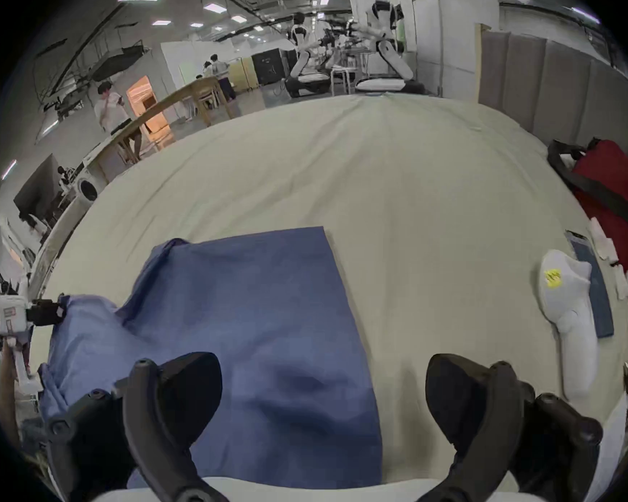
- Estimate depth: the point at <483, 130>. Answer in a sentence.
- From the viewpoint of this photo, the point at <483, 130> is 28.1 cm away.
- Any idea how far the point at <225, 157> is from the point at <268, 285>? Answer in a sentence.
- In the real scene, the point at <225, 157> and the point at <268, 285> are separated by 28.3 cm, point to point.
- How far from the camera would you say the point at <225, 157> is? Answer in a sentence.
- Relative to the camera, the point at <225, 157> sits at a depth of 33.8 cm.
